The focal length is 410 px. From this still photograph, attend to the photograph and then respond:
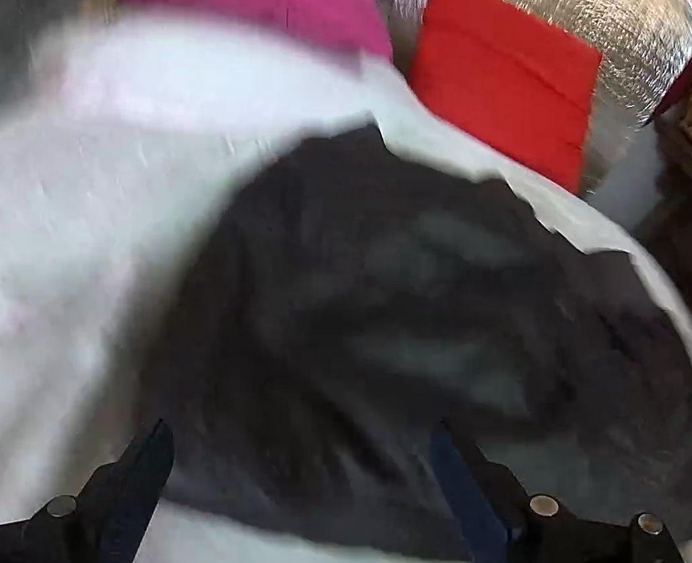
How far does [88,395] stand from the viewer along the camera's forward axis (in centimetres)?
16.3

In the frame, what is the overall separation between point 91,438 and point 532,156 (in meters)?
0.786

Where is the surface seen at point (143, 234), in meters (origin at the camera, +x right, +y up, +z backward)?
(-0.131, 0.033, -0.243)

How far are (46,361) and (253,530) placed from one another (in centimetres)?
13.5

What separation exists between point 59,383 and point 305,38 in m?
0.474

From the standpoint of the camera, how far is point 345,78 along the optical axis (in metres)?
0.462

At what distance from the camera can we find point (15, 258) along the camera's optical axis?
0.658 feet

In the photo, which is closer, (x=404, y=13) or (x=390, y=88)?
(x=390, y=88)

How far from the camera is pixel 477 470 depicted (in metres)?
0.083

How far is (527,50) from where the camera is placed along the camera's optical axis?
0.691m

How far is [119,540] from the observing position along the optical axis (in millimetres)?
60

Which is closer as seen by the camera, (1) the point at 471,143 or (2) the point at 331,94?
(2) the point at 331,94

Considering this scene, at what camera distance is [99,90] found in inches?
15.73

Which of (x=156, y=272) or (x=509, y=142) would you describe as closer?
(x=156, y=272)

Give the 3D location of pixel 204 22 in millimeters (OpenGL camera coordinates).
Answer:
(-167, 336, -424)

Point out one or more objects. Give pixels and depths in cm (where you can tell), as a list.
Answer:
- dark crumpled garment [433, 324]
- red folded cloth [500, 71]: 68.2 cm

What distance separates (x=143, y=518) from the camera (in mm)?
72

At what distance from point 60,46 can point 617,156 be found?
3.884ft
